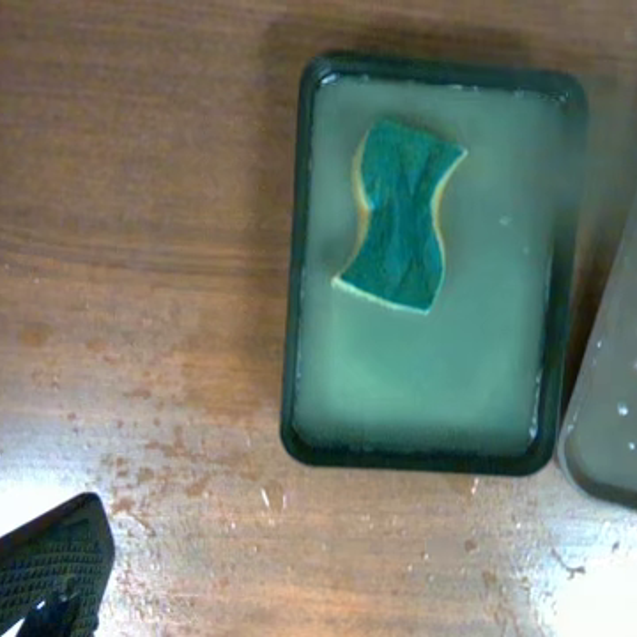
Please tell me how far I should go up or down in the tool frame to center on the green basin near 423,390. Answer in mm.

The gripper's vertical error to the green basin near 423,390, expressed in its own frame, is 159mm down.

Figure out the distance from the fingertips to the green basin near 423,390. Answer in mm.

The straight-line distance between the gripper tips and the green basin near 423,390 is 326mm.

